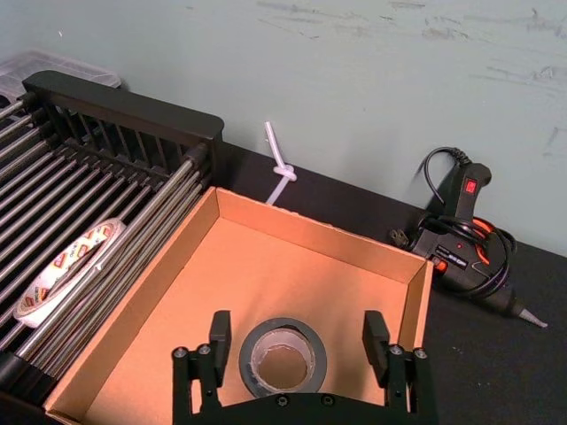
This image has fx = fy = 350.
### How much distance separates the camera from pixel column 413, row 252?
Pixel column 413, row 252 sits about 28.5 cm away.

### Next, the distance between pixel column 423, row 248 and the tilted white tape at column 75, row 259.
About 28.7 cm, straight-line.

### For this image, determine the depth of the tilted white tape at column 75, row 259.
The tilted white tape at column 75, row 259 sits about 28.7 cm away.

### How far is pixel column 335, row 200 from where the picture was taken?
Looks like 36.9 cm.

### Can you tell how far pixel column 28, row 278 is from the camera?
28.8 cm or so.

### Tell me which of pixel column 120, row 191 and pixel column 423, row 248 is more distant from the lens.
Pixel column 120, row 191 is farther.

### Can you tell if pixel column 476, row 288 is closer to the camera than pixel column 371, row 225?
yes

